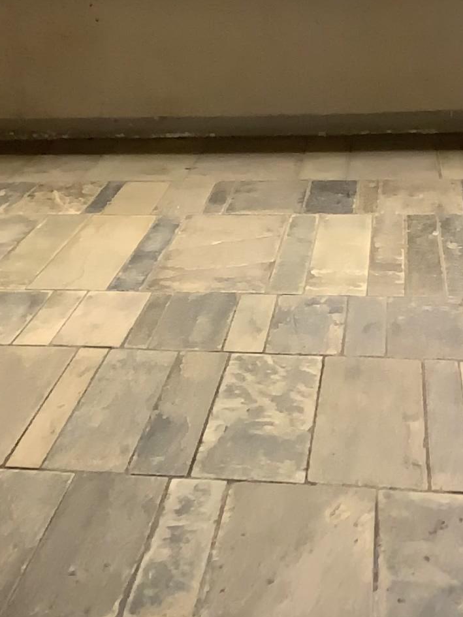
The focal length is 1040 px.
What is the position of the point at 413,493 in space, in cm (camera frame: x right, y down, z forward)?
(27, 27, 159)

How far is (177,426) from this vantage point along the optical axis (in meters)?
1.80

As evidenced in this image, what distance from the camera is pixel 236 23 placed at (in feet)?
11.8

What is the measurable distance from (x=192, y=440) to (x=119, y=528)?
269 millimetres

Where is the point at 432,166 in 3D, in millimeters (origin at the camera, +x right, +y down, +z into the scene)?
(632, -450, 3305)

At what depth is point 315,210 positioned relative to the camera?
290 centimetres

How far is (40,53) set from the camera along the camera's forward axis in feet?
12.2

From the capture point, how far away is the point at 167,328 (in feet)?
7.16

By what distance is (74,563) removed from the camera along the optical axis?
1453 millimetres

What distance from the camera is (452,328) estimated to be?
214 centimetres

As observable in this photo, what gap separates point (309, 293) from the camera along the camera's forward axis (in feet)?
7.64

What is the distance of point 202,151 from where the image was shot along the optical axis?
12.0 ft

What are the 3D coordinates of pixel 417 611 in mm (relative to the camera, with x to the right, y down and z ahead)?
(230, 374, 1342)
